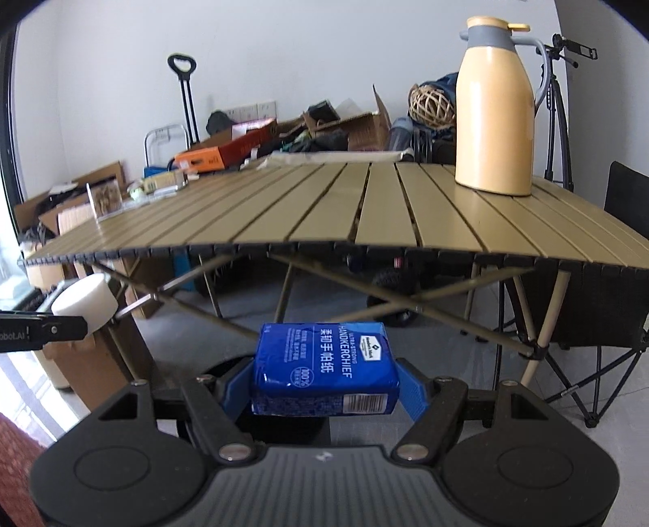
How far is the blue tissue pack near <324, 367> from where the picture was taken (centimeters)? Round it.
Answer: 13 centimeters
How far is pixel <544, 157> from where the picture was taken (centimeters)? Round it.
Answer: 100 centimeters
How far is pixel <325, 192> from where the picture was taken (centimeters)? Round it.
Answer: 44 centimeters
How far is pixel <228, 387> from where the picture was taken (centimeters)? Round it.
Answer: 10 centimeters
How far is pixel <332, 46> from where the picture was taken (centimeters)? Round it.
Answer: 97 centimeters
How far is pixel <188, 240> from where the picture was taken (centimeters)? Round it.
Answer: 30 centimeters
